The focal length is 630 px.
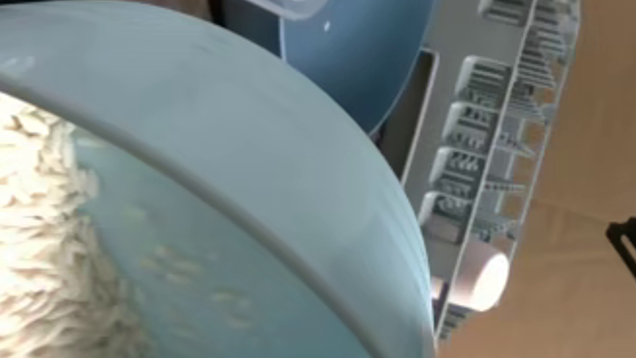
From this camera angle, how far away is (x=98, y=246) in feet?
0.531

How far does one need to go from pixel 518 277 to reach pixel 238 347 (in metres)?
1.010

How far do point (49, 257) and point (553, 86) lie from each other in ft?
2.907

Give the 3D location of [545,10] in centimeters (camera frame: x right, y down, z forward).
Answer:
(26.0, -19.3, 69.4)

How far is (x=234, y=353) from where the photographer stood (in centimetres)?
16.4

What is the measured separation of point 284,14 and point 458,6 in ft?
1.258

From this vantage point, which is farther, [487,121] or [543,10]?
[543,10]

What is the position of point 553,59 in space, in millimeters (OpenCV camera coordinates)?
(359, -184, 924)

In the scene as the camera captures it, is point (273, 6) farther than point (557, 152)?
No

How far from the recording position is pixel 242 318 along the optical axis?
0.159 meters

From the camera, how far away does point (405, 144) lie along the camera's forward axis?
54.1 cm

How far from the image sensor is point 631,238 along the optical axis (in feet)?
1.685

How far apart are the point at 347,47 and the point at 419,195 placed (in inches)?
6.73

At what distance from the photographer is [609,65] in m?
1.026

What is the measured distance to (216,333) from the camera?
16.4 cm

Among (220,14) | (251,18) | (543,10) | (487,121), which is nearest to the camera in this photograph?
(251,18)

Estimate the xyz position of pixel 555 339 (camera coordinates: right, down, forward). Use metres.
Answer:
(0.418, 0.284, 1.061)

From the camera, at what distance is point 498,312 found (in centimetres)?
110.5

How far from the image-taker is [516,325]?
1.091 meters

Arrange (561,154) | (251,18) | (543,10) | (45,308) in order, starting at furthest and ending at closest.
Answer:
(561,154)
(543,10)
(251,18)
(45,308)

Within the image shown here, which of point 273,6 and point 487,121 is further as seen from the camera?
point 487,121

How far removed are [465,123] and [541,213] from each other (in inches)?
24.29

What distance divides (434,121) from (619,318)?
0.699m
